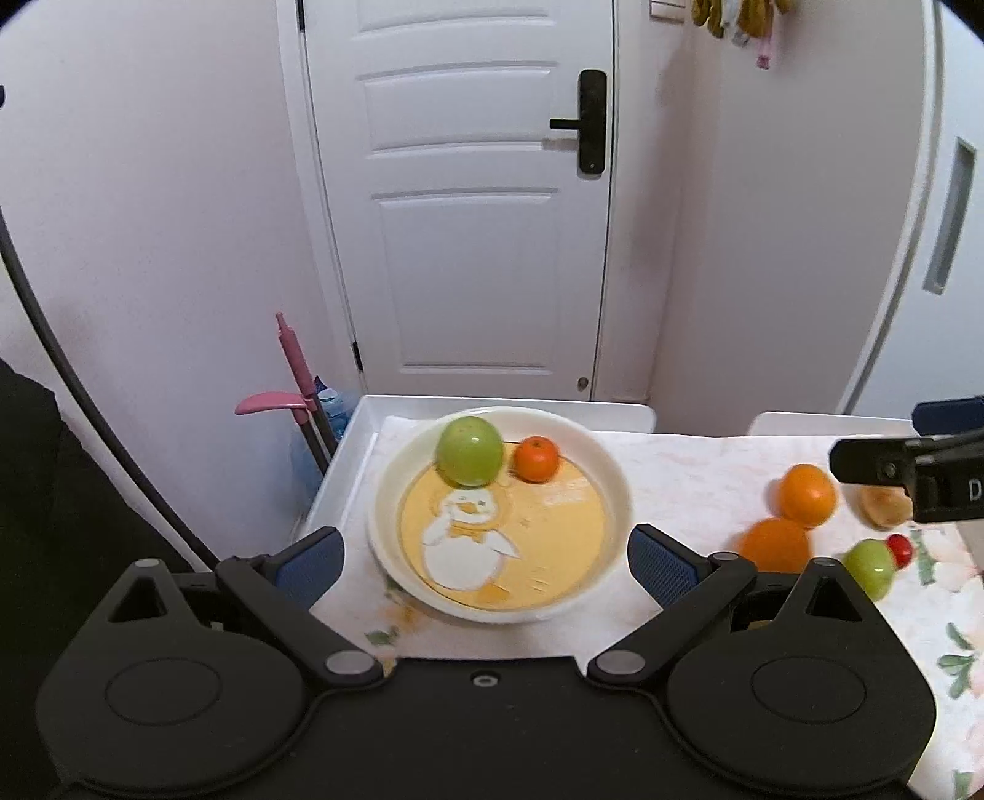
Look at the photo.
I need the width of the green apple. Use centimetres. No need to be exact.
5 centimetres

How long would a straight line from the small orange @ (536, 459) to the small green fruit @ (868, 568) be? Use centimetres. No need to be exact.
Best guess: 29 centimetres.

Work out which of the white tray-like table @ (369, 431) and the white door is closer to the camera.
Closer: the white tray-like table

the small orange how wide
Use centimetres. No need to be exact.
Around 4 centimetres across.

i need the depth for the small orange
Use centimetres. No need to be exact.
Around 37 centimetres.

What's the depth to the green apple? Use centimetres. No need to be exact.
Depth: 35 centimetres.

